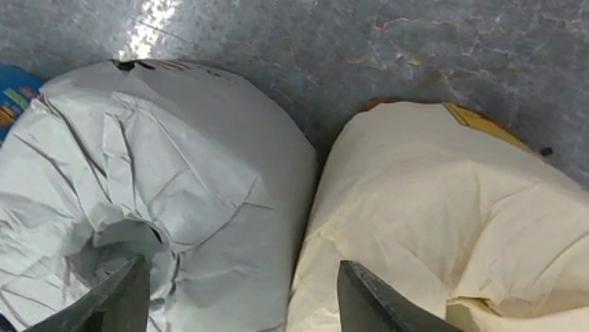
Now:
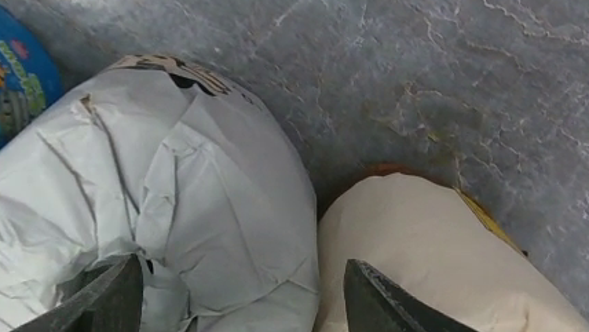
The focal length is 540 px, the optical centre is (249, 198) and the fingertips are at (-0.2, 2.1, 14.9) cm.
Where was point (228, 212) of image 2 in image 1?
[177, 156]
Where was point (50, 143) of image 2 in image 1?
[25, 140]
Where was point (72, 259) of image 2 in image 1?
[68, 231]
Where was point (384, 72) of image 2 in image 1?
[346, 16]
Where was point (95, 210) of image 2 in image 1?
[73, 184]
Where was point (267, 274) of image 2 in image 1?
[225, 202]
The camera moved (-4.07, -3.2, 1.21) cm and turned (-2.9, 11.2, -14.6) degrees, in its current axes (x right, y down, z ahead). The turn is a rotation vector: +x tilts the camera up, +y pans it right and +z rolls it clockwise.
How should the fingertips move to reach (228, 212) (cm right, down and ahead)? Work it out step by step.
In image 1: (177, 156)
Lens distortion: small
With the camera's turn undone = (177, 156) rotated by (2.9, -11.2, 14.6) degrees = (83, 95)
Shift in x = 83 - 228 = -145 px
Pixels from centre = 83 - 249 = -166 px
Depth = (focal length * move right - pixels from centre * move ahead) / shift = (540 * (-4.07) - (-166) * 1.21) / (-145) = (-2197.8 - (-200.86)) / (-145) = -1996.94 / (-145) = 13.8 cm
Right of the camera = (x - centre x) * depth / focal length = (228 - 249) * 13.8 / 540 = -0.5 cm
Down from the camera = (y - centre y) * depth / focal length = (212 - 198) * 13.8 / 540 = 0.4 cm
From the fingertips = (right, down, depth) - fingertips = (-0.5, 0.4, 13.8) - (-0.2, 2.1, 14.9) = (-0.3, -1.7, -1.1) cm
Between the fingers? no
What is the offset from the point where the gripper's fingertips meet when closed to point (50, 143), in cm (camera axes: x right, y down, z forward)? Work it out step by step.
In image 1: (25, 140)
Lens distortion: small
With the camera's turn undone = (25, 140) rotated by (2.9, -11.2, 14.6) degrees = (-84, 29)
Shift in x = -84 - 50 = -134 px
Pixels from centre = -84 - 249 = -333 px
Depth = (focal length * move right - pixels from centre * move ahead) / shift = (540 * (-4.07) - (-333) * 1.21) / (-134) = (-2197.8 - (-402.93)) / (-134) = -1794.87 / (-134) = 13.4 cm
Right of the camera = (x - centre x) * depth / focal length = (50 - 249) * 13.4 / 540 = -4.9 cm
Down from the camera = (y - centre y) * depth / focal length = (143 - 198) * 13.4 / 540 = -1.4 cm
From the fingertips = (right, down, depth) - fingertips = (-4.9, -1.4, 13.4) - (-0.2, 2.1, 14.9) = (-4.7, -3.5, -1.5) cm
Between the fingers? no
